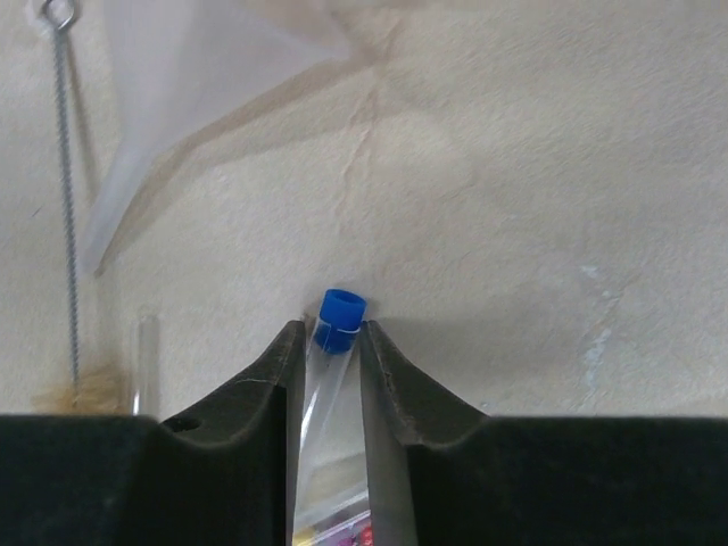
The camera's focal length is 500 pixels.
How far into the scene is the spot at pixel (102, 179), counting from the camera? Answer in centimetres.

14.5

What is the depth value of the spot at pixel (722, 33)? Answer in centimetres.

13.5

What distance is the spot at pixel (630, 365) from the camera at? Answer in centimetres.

15.6

